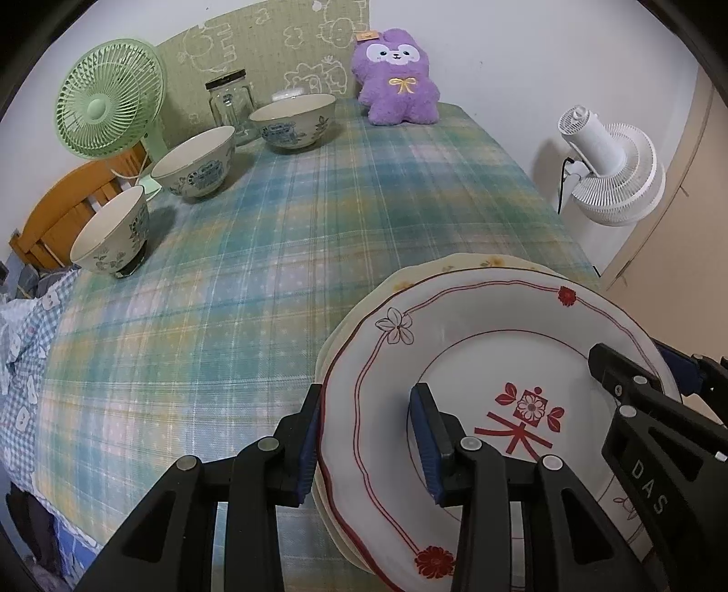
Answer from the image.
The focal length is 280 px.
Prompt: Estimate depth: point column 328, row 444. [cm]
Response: ~9.0 cm

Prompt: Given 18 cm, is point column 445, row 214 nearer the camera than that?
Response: no

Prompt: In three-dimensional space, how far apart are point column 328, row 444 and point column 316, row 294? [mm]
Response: ~137 mm

